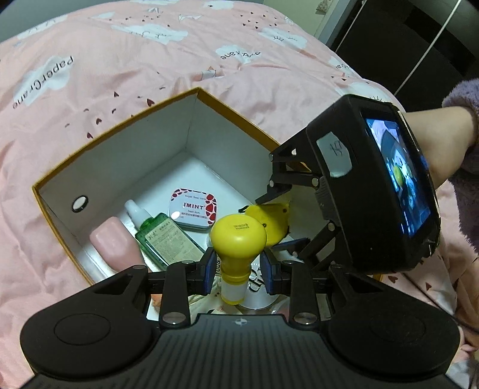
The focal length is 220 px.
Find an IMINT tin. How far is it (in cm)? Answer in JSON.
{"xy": [193, 210], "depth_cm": 26.6}
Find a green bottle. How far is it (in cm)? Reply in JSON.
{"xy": [166, 239], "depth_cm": 22.4}
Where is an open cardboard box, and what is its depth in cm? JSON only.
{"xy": [117, 140], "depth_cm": 18.7}
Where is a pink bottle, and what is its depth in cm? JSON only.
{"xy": [115, 244], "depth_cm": 19.1}
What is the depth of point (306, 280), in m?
0.087
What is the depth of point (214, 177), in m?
0.318
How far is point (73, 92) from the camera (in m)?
0.299
